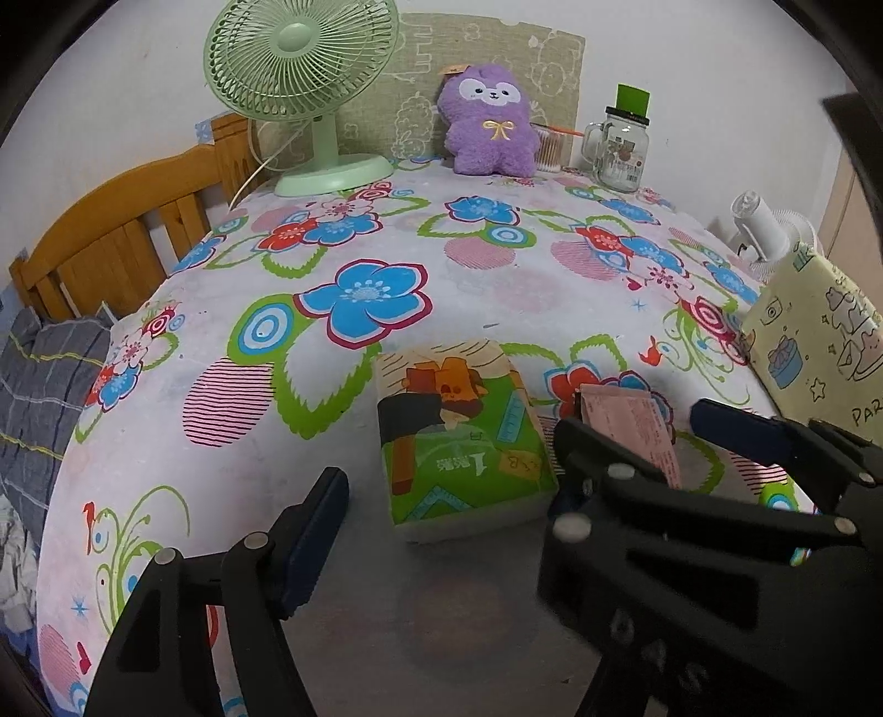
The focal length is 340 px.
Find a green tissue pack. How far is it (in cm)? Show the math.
Position in the image: (458, 436)
Opposite edges: (381, 453), (537, 422)
Size in the image = √((537 − 381)² + (453 − 422)²) = 159 px
True size ≈ 5.6 cm
Distance from the camera = focal length × true size ÷ size in the image = 340 × 5.6 ÷ 159 = 12.0 cm
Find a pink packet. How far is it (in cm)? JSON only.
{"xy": [629, 425], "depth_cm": 13.0}
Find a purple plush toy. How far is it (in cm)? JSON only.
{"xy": [491, 127], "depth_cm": 36.1}
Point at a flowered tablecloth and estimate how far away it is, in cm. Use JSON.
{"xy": [359, 265], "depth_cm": 22.8}
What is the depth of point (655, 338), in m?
0.19
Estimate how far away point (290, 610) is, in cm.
5.9
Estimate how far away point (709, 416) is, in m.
0.12
